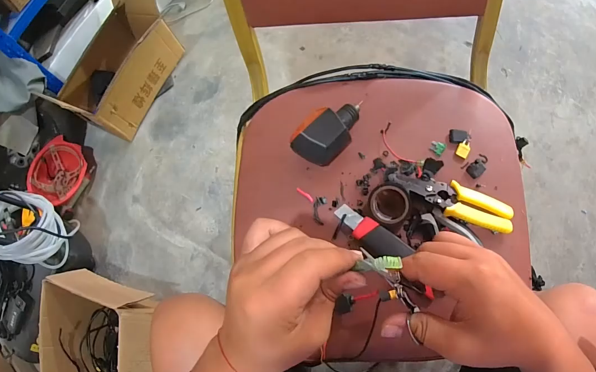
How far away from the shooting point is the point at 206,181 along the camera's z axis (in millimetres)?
976

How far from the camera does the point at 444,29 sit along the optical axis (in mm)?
969

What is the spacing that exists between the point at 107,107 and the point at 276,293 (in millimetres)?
999

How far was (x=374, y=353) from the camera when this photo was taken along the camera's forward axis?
0.36 meters

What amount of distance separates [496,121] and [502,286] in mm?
302

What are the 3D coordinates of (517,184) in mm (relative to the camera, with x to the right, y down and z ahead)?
(284, -6, 381)

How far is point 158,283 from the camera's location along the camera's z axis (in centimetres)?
91.2

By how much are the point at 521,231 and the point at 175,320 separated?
1.396 feet

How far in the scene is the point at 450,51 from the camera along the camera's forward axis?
3.107 feet

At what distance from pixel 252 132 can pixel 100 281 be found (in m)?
0.62

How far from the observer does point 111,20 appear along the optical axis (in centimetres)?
99.7

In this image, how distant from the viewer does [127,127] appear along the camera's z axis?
3.417 feet

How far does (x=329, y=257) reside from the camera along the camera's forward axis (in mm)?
205

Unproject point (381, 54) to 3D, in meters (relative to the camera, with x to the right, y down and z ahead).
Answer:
(0.246, -0.414, 0.985)

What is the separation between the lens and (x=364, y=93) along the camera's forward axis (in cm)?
46.2

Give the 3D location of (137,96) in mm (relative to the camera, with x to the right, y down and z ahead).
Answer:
(-545, -298, 1026)

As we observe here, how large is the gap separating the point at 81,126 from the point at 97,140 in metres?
0.09

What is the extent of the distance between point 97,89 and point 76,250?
1.963 ft
